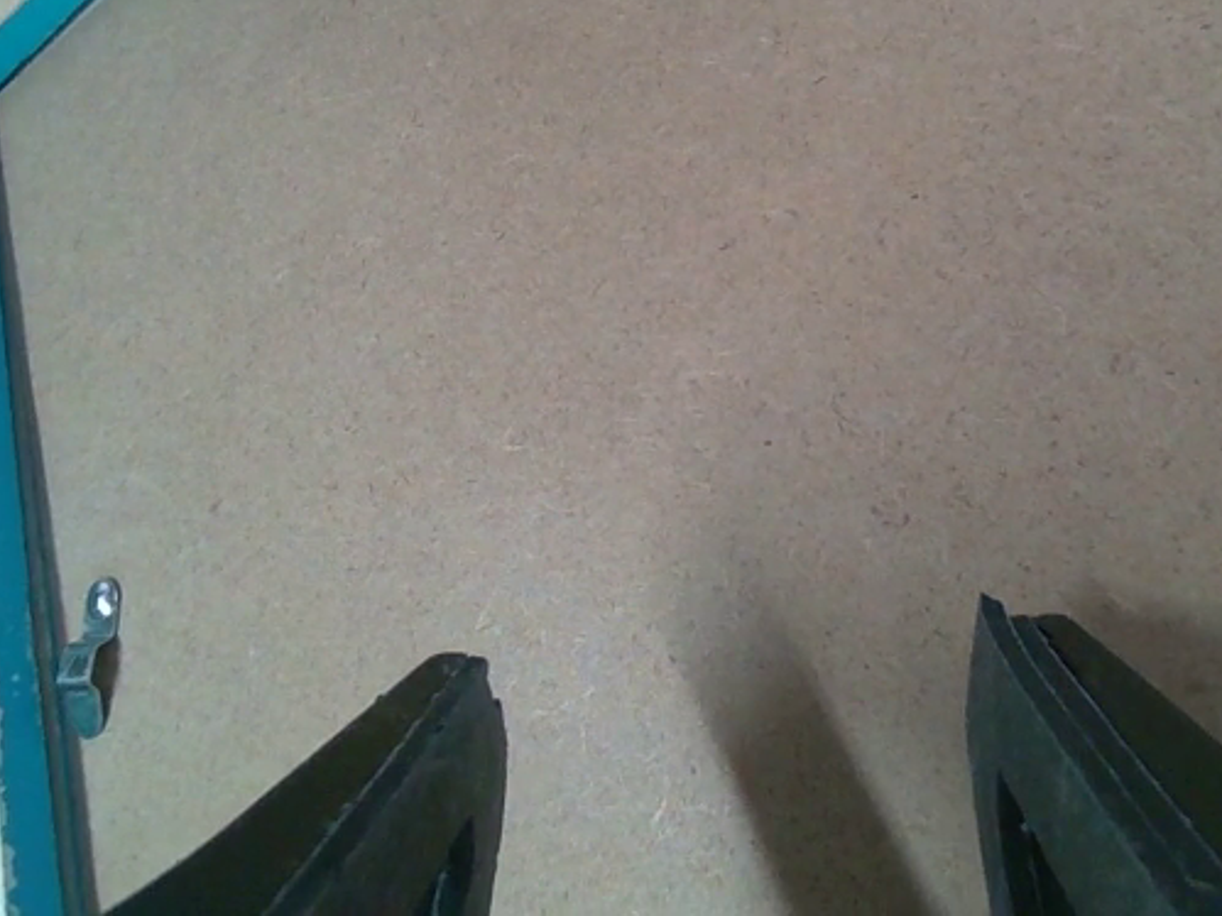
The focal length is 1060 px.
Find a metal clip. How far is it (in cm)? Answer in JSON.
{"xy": [84, 706], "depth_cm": 15.9}
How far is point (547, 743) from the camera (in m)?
0.125
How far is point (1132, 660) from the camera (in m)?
0.097
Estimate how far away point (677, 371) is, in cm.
12.7
